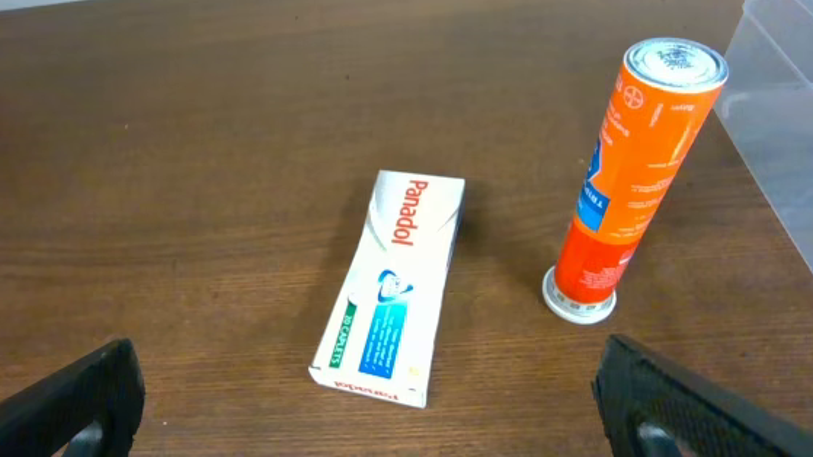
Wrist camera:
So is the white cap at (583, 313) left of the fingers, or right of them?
Right.
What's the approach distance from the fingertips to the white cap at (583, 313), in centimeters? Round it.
11 centimeters.
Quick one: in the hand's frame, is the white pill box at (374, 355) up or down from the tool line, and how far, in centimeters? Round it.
8 centimeters down.
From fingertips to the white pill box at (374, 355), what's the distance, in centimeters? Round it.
11 centimeters.
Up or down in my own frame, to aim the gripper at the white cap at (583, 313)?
Down.
